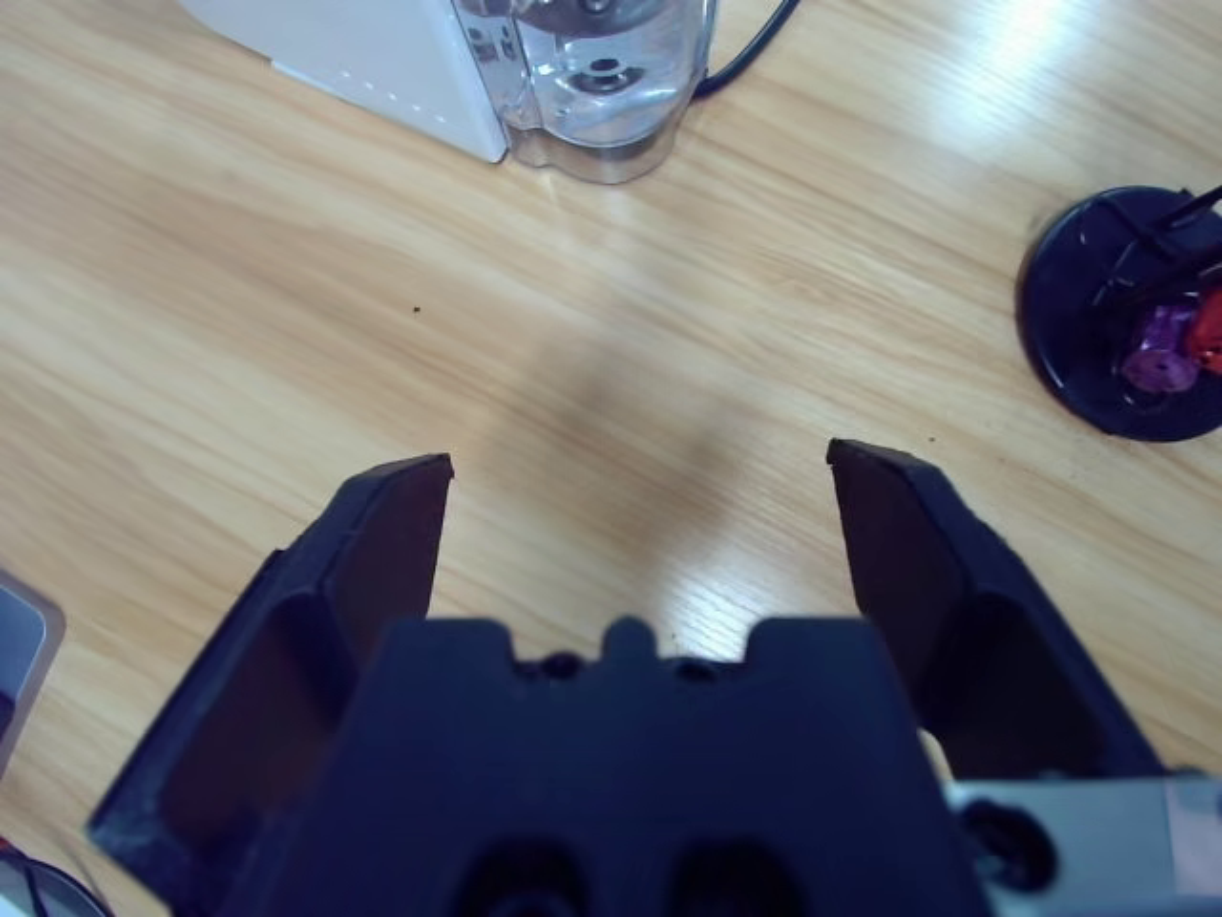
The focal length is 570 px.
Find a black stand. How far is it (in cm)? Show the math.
Location: (1135, 249)
Edge pixels: (1119, 188), (1119, 434)
Size in the image = 434 − 188 = 246 px
True size ≈ 10.7 cm
Depth = focal length × true size ÷ size in the image = 570 × 10.7 ÷ 246 = 24.8 cm
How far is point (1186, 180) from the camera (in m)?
0.244
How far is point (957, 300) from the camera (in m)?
0.244
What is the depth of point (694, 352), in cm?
24.7
